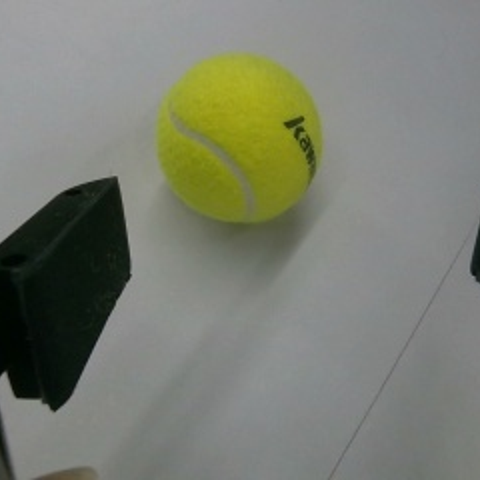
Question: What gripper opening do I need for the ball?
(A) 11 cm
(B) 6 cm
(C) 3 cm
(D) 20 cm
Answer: (B) 6 cm

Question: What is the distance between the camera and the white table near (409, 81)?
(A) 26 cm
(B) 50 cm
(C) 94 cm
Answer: (A) 26 cm

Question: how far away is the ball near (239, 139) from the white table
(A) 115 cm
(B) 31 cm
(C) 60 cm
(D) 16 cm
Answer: (D) 16 cm

